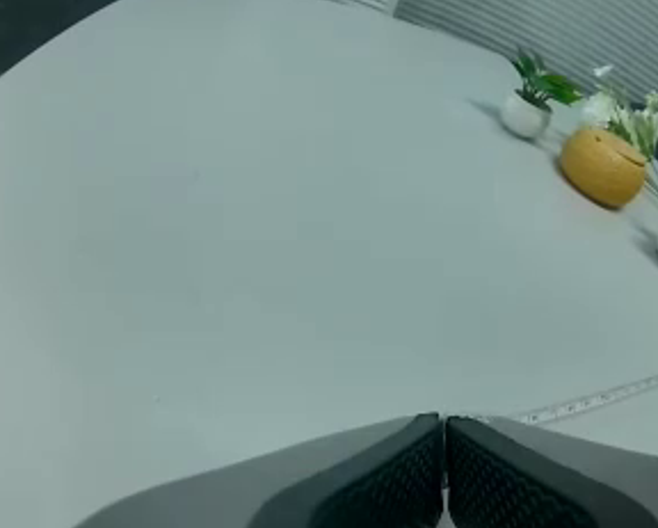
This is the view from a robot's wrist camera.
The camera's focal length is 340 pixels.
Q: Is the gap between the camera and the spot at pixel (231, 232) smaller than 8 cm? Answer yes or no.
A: No.
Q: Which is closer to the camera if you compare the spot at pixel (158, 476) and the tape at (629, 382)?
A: The spot at pixel (158, 476).
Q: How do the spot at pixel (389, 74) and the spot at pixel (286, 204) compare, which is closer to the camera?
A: The spot at pixel (286, 204).
